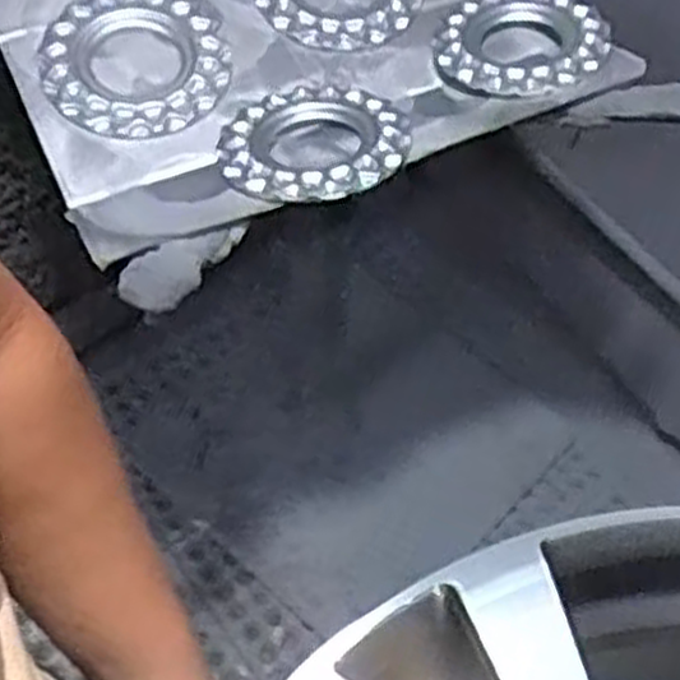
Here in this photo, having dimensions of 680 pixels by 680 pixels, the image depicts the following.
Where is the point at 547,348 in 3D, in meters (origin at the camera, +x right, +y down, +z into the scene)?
(0.333, 0.014, 1.565)

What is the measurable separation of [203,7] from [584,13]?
371 millimetres

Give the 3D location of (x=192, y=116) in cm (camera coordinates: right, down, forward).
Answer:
(-13.2, -20.2, 92.2)

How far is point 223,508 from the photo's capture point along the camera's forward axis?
4.883 ft

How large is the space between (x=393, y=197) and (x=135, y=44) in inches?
27.66

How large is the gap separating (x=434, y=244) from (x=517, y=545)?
1226 millimetres

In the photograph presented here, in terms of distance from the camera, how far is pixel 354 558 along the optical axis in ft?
4.703

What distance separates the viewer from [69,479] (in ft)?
1.604

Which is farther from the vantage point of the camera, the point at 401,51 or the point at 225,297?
the point at 225,297

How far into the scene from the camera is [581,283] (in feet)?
4.774

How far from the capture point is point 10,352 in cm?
45.2

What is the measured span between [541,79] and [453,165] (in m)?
0.585

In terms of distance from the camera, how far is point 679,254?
1.284 m

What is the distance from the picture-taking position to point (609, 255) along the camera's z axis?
1380mm

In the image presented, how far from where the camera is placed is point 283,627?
1390 millimetres

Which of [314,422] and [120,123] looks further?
[314,422]

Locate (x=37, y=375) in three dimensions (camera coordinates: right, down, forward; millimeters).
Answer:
(-135, 16, 467)

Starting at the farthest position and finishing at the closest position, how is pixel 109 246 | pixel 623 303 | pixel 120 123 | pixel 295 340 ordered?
pixel 295 340 → pixel 623 303 → pixel 120 123 → pixel 109 246

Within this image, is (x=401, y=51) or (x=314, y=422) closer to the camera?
(x=401, y=51)

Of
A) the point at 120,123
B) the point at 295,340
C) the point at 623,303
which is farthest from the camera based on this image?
the point at 295,340

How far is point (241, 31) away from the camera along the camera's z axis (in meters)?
0.986

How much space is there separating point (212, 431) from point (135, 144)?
2.296 ft

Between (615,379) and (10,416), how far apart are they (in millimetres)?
1177
